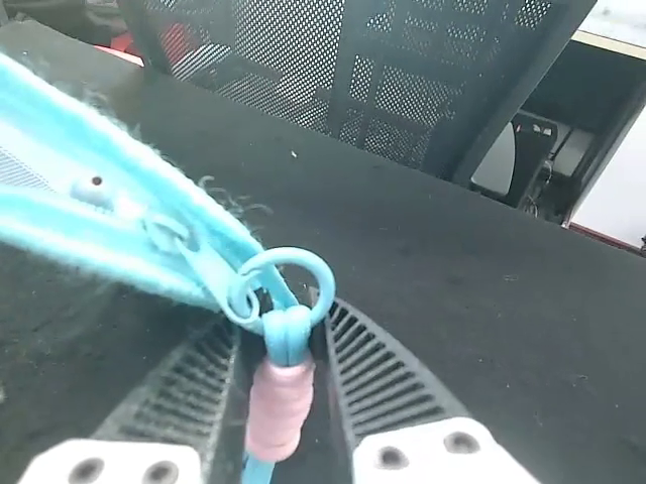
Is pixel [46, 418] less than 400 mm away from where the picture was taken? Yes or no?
Yes.
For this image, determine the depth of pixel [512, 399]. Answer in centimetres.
Around 26.4 cm.
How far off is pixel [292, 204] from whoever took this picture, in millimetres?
Around 368 mm.
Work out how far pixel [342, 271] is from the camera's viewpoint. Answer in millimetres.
Around 319 mm.
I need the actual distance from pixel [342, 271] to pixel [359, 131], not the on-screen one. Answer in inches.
Around 9.6 in.
